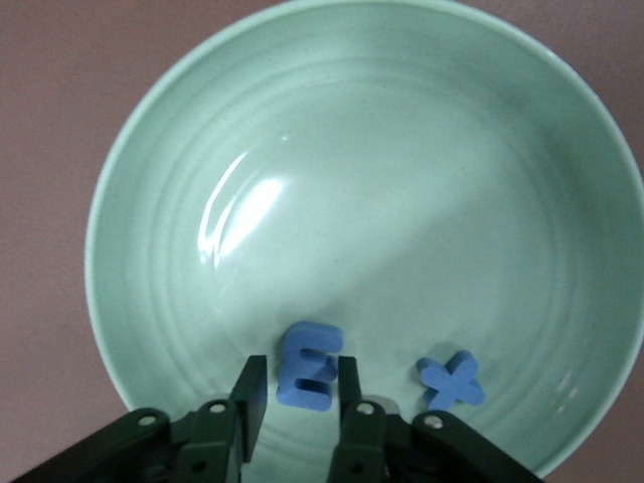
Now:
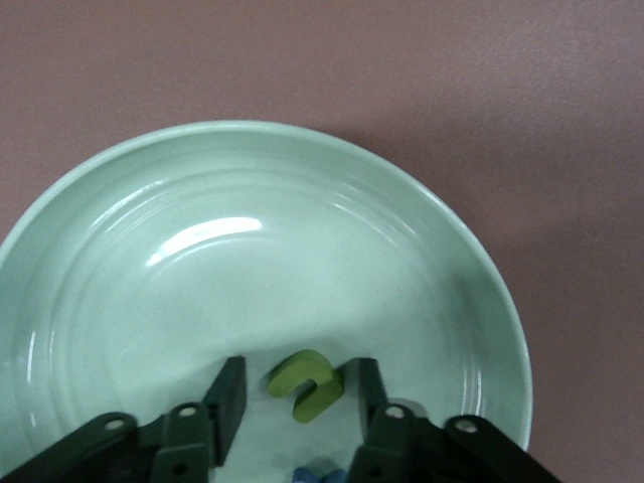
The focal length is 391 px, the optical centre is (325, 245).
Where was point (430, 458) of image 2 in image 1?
on the gripper
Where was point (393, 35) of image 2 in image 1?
out of view
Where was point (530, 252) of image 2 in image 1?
[605, 61]
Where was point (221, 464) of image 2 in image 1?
on the gripper
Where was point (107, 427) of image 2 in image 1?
on the gripper
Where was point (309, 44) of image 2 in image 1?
out of view
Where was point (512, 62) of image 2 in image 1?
out of view
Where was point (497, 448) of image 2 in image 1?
on the gripper
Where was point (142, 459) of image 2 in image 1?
on the gripper
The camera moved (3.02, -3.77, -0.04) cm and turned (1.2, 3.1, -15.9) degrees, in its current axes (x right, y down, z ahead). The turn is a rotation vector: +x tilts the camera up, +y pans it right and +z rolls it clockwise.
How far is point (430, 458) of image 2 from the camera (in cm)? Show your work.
Same point in image 1: it moves with the camera, so can't triangulate
Estimated depth ~ 10.5 cm
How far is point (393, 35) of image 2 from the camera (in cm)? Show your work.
Same point in image 1: out of view, so can't triangulate
Estimated depth ~ 14.0 cm
